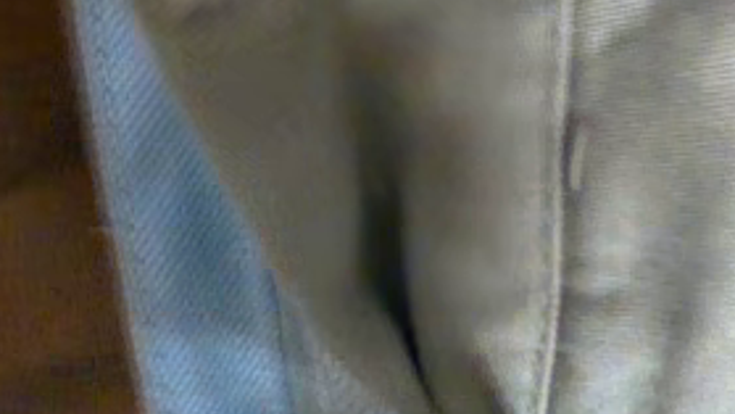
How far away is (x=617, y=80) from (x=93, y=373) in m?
0.07

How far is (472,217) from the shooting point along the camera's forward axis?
101 millimetres

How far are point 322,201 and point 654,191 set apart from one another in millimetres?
40

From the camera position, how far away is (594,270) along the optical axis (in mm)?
104

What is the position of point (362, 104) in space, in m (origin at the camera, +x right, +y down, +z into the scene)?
(0.000, -0.012, 0.100)

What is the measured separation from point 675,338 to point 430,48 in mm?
49

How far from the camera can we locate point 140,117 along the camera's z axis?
9.7 centimetres

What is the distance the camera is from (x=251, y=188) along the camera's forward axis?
0.10 metres

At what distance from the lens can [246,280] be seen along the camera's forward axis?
0.10 meters

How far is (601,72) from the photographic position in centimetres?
9.9

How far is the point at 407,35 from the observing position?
3.83 inches

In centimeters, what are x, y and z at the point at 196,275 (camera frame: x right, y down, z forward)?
(-1.9, 0.8, 10.0)

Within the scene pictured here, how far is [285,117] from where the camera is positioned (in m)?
0.10

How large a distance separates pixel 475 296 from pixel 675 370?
0.097 ft

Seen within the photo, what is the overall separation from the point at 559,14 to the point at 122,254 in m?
0.06

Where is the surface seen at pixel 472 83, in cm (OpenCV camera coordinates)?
(1.2, -1.4, 9.8)

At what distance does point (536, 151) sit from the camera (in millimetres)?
100

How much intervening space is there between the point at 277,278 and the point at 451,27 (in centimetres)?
3.5
